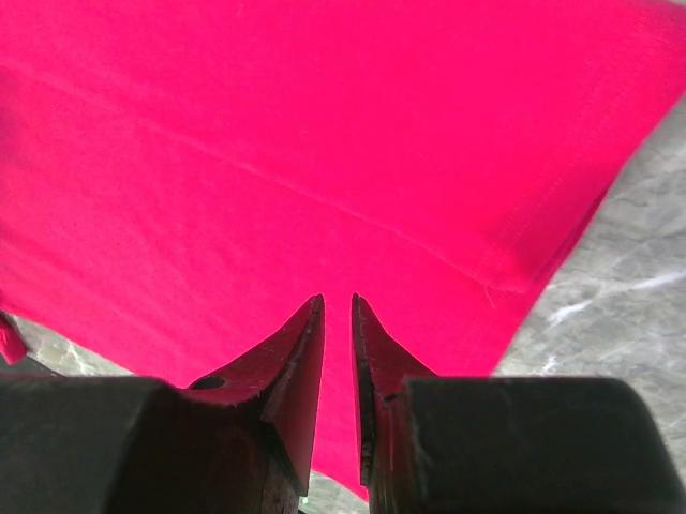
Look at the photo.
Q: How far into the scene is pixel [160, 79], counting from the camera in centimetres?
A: 20.4 cm
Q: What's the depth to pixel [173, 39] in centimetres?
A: 19.0 cm
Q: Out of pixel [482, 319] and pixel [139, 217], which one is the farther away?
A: Pixel [139, 217]
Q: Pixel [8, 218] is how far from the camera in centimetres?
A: 31.7 cm
